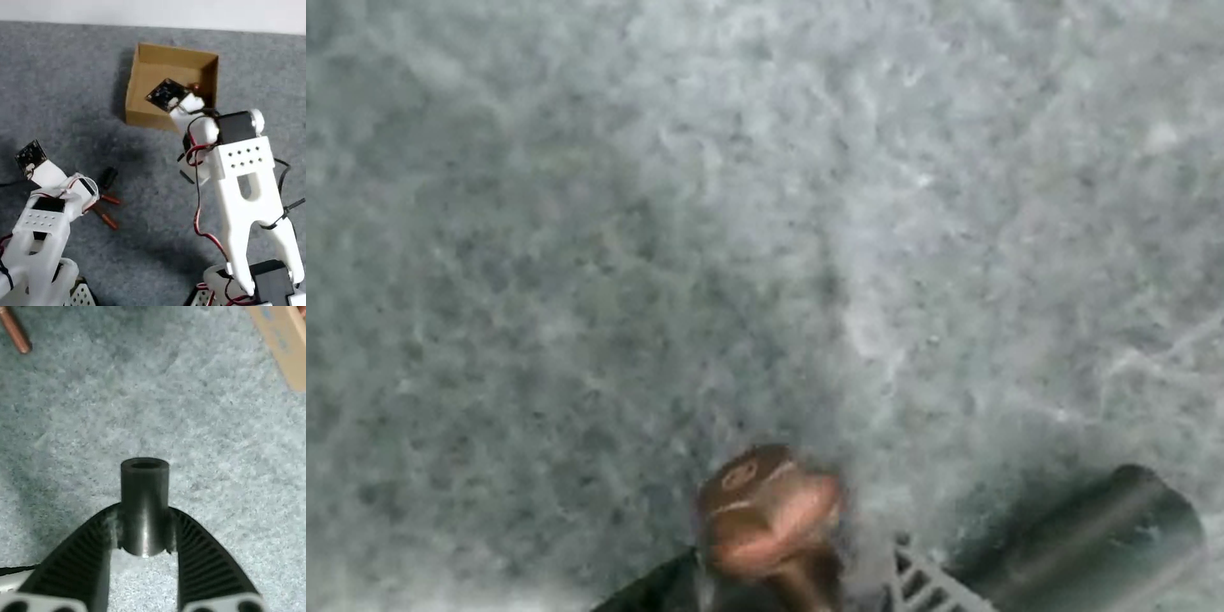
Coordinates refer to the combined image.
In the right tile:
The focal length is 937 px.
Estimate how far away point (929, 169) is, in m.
0.12
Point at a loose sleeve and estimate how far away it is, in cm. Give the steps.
Position in the image: (1087, 550)
Edge pixels: (1050, 506), (1114, 606)
Span in the image = sqrt((1114 - 1050)^2 + (606 - 506)^2) = 119 px
Real span: about 1.6 cm
Distance = focal length * real span / span in the image = 937 * 1.6 / 119 = 12.6 cm
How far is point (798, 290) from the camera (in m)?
0.12
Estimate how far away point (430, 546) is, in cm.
11.5
